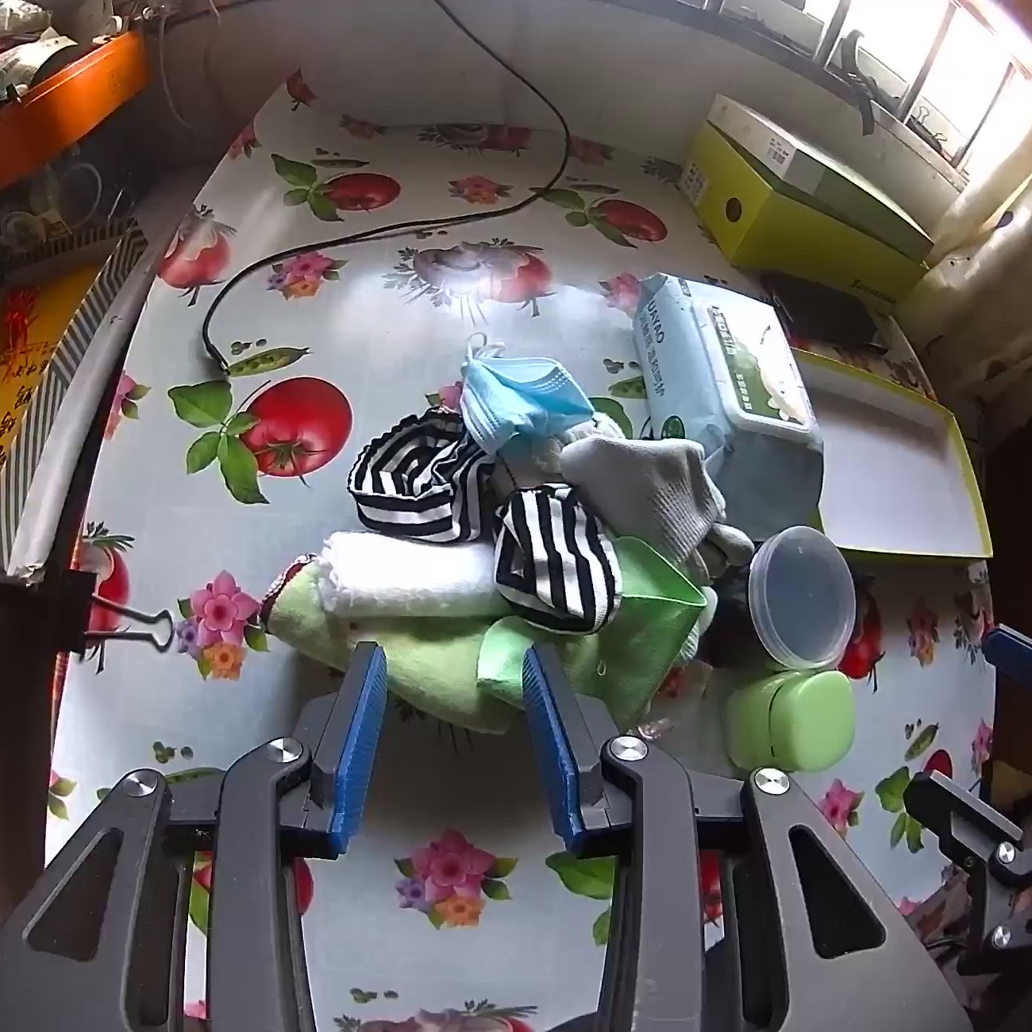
Prompt: I want to know how far the binder clip located at column 129, row 628 is from the grey glove located at column 652, row 493.
Response: 27.6 centimetres

Prompt: I want to know how far the white towel located at column 406, row 580 is from the blue face mask located at column 525, row 398.
Response: 9.8 centimetres

Prompt: closer to camera: the grey glove or the binder clip?
Response: The grey glove

Prompt: Does the blue face mask measure wider than 9.2 centimetres across?
Response: Nope

Prompt: How much jaw opening does the white towel require?
Response: 3.1 centimetres

Prompt: I'd like the real length of the white towel, please.
Response: 6.8 centimetres

